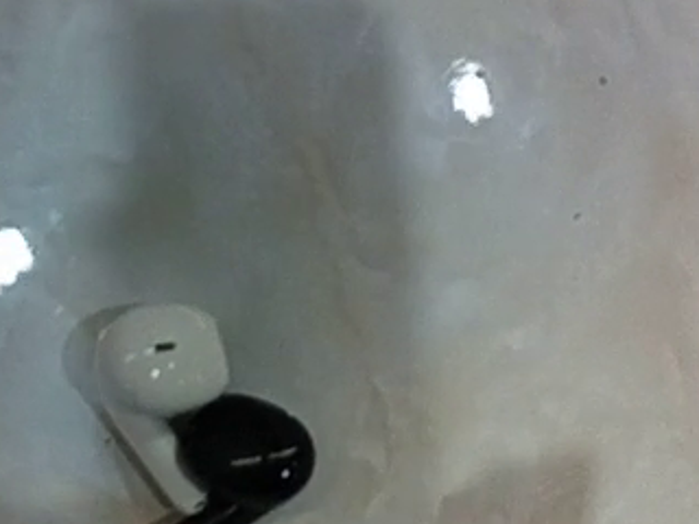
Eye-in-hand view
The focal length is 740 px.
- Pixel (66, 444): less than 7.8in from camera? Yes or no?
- Yes
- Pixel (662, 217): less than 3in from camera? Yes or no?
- No
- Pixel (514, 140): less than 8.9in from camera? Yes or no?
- Yes
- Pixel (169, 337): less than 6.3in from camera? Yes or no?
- Yes
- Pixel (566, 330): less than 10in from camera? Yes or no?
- Yes
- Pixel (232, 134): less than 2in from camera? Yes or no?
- No
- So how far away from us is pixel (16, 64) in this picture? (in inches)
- Approx. 4in
